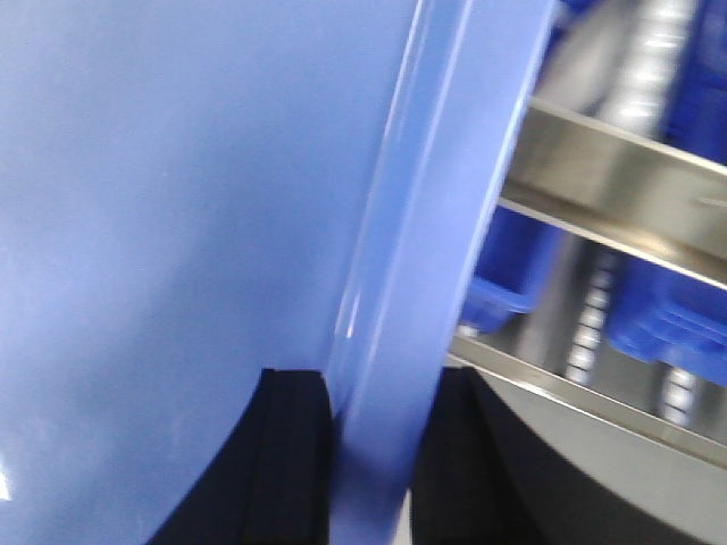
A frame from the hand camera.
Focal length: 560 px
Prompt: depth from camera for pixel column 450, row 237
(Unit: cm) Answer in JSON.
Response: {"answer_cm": 10.1}

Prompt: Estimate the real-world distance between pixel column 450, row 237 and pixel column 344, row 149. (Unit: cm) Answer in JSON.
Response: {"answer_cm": 5.7}

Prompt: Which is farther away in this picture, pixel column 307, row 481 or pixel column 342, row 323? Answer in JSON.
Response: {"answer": "pixel column 342, row 323"}

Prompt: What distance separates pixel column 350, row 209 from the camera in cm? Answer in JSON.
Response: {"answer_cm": 14.7}

